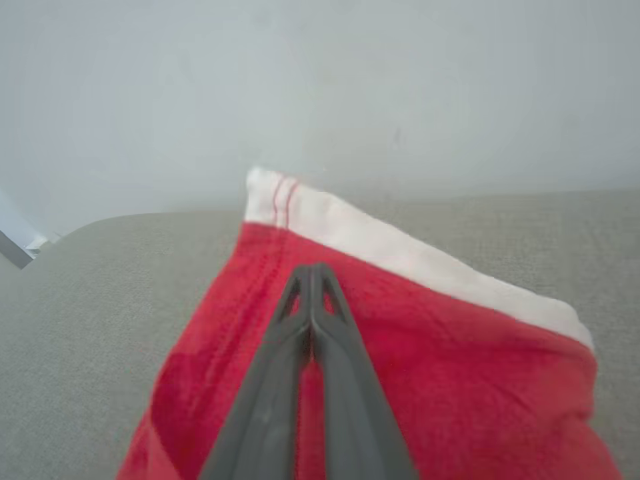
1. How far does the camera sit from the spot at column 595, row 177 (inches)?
Roughly 12.9 in
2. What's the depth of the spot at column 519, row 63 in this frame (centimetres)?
Roughly 28.4 cm
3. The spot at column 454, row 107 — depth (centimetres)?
Roughly 32.8 cm
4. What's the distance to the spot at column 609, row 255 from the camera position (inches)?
Roughly 7.5 in
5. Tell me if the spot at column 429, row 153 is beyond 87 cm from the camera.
No
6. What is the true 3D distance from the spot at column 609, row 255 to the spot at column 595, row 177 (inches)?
Roughly 7.6 in
